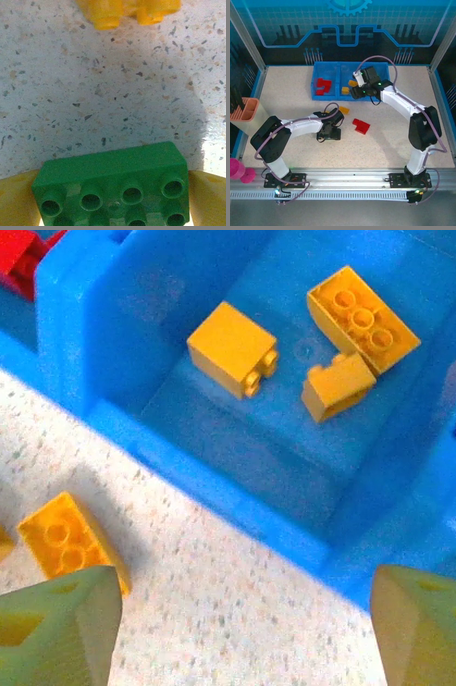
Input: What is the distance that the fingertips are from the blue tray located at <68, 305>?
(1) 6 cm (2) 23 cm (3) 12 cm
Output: 3
